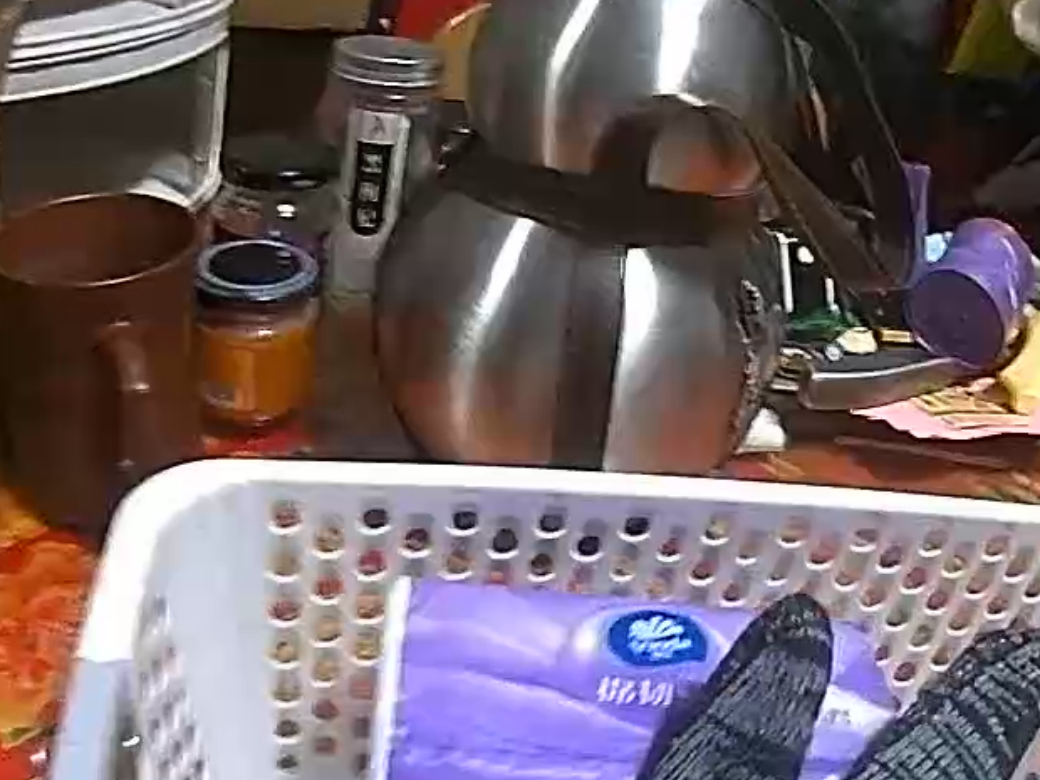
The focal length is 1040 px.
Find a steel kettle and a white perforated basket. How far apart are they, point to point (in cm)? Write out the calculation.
Steel kettle: pixel (581, 302), depth: about 34.5 cm
White perforated basket: pixel (245, 576), depth: about 24.6 cm
Difference in the image plane: about 11.8 cm
Depth difference = 34.5 - 24.6 = 9.9 cm
Total distance = sqrt(difference in the image plane^2 + depth difference^2) = sqrt(11.8^2 + 9.9^2) = 15.4 cm
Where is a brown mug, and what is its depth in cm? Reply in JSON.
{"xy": [88, 287], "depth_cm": 30.9}
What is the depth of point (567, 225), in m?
0.34
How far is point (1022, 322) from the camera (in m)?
0.65
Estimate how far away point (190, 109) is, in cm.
42.2
